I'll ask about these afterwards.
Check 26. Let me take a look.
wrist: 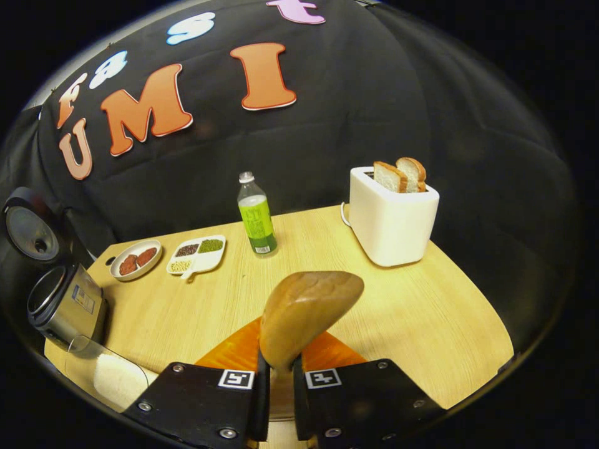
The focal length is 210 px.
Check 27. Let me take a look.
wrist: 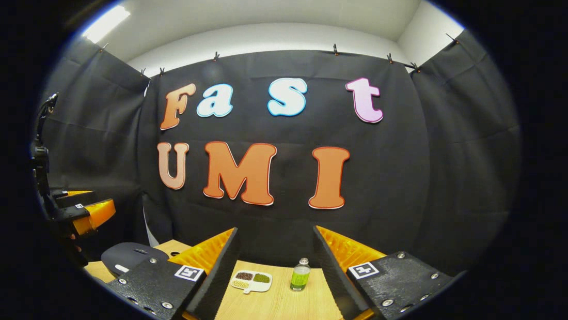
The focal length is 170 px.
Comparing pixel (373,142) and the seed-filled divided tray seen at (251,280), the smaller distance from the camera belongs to the seed-filled divided tray seen at (251,280).
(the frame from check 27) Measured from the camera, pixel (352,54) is 77.9 cm away.
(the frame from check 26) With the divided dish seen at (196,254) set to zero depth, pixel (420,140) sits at 11.1 cm.
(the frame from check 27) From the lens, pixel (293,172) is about 70.2 cm away.
